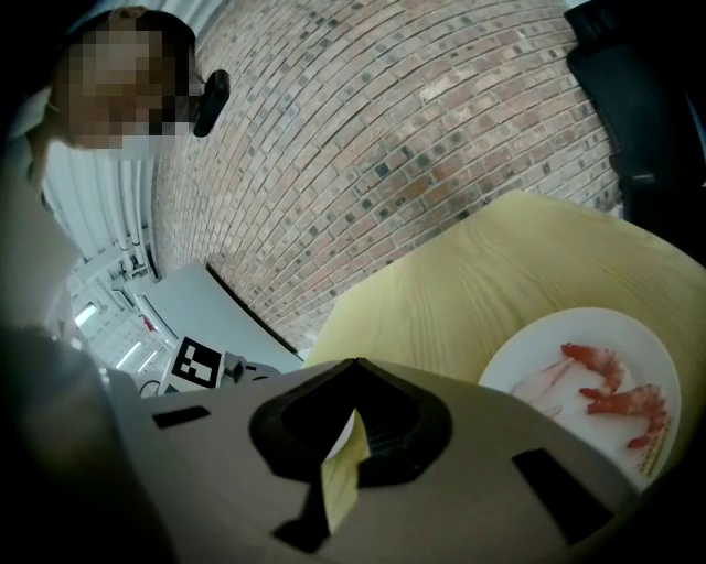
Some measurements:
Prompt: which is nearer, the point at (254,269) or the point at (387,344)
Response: the point at (387,344)

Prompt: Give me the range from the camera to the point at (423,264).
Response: about 0.35 metres

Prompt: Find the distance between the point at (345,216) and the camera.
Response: about 0.64 metres

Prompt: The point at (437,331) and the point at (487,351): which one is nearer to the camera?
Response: the point at (487,351)

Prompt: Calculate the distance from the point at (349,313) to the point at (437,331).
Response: about 0.26 metres

